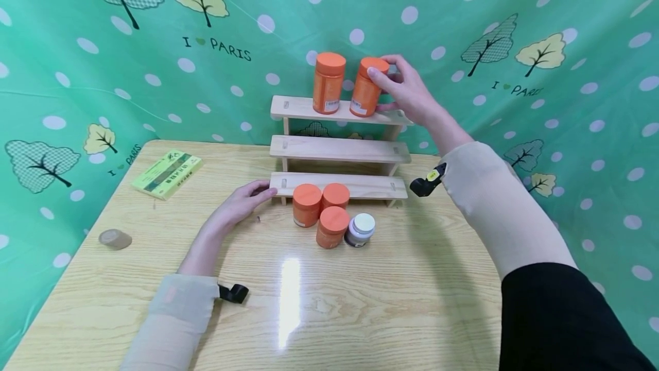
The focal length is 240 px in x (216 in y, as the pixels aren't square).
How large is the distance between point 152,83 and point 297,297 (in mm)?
532

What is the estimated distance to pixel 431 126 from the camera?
37.5 centimetres

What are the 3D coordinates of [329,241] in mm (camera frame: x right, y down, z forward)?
(-7, 113, 442)

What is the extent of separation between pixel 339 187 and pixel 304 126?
8.94 inches

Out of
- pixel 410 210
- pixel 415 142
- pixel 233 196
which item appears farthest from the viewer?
pixel 415 142

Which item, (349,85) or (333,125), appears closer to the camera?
(349,85)

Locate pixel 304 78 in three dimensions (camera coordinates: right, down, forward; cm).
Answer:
(-5.7, -23.7, 47.8)

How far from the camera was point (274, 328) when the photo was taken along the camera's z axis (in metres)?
0.391

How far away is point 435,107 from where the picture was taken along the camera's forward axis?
36.4 centimetres

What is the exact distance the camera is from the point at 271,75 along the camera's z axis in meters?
0.460

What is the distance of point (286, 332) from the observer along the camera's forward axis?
1.285 feet

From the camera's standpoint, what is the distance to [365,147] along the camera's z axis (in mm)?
519

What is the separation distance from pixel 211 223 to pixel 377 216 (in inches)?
13.32

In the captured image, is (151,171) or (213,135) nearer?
(151,171)

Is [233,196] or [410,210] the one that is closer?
[233,196]

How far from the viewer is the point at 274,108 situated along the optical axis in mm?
476

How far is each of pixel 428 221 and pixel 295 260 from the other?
315 mm

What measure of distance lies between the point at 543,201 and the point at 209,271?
2.574 ft

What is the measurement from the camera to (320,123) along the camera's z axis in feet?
1.893

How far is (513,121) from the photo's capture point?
0.600m

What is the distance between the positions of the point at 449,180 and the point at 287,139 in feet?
1.065

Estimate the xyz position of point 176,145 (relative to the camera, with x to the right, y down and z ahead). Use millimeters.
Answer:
(-396, -114, 607)

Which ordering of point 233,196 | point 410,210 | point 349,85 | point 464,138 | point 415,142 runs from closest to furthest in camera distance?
point 464,138 → point 233,196 → point 349,85 → point 410,210 → point 415,142
